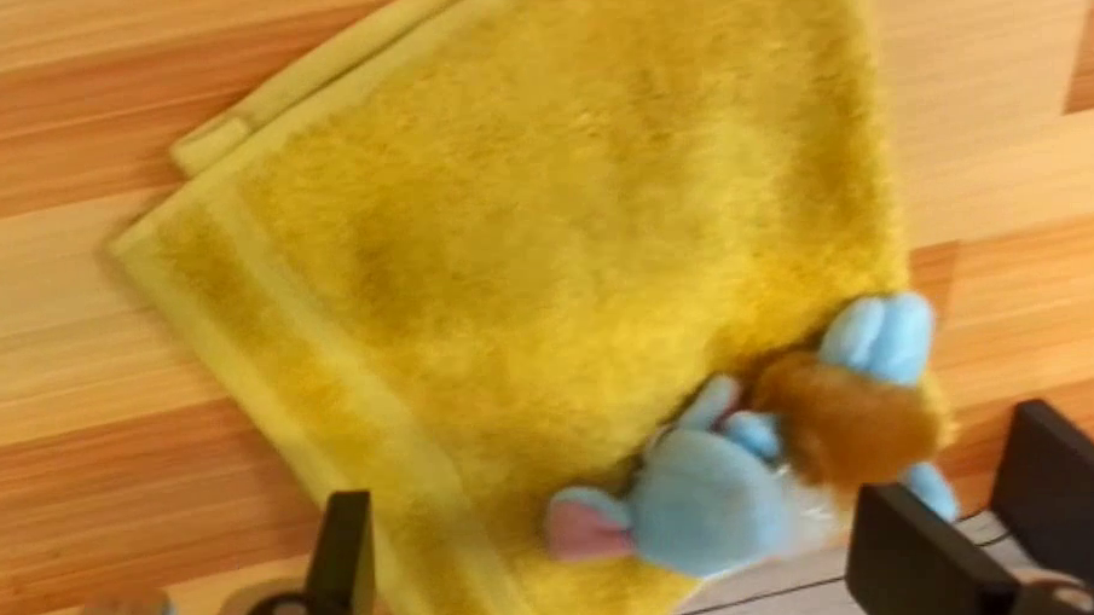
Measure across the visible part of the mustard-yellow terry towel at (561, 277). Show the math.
Physical size ≈ 17.9 cm
Edge pixels: (301, 478), (867, 43)
Size in pixels = √((867 - 301)² + (478 - 43)²) = 714 px
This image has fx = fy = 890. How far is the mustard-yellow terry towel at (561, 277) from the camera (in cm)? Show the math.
Distance = focal length · physical size / size in pixels = 890 · 17.9 / 714 = 22.3 cm
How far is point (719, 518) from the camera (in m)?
0.219
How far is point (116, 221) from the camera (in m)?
0.213
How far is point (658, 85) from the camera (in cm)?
20.5
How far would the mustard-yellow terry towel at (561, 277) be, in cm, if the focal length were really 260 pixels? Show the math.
Distance = focal length · physical size / size in pixels = 260 · 17.9 / 714 = 6.5 cm
